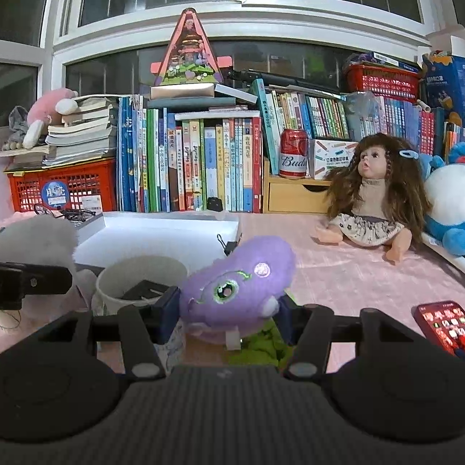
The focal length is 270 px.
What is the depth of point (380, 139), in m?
0.446
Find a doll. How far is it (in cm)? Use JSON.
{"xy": [373, 200], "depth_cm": 45.8}
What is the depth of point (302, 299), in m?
0.320
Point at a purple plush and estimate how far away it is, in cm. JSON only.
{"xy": [239, 283], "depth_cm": 12.7}
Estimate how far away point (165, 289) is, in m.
0.220
